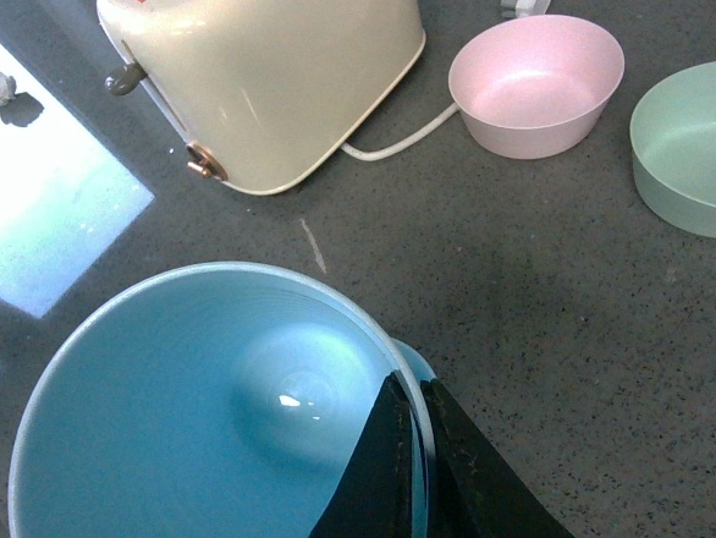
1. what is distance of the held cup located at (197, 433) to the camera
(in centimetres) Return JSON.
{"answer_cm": 14.2}
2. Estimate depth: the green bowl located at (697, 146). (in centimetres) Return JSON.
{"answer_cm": 32.4}
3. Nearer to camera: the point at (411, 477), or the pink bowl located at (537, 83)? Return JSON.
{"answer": "point at (411, 477)"}
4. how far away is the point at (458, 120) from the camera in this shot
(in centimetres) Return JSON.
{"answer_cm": 39.4}
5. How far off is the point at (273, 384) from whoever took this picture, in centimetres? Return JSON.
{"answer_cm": 15.8}
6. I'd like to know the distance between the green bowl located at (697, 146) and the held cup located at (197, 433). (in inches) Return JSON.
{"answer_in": 13.9}
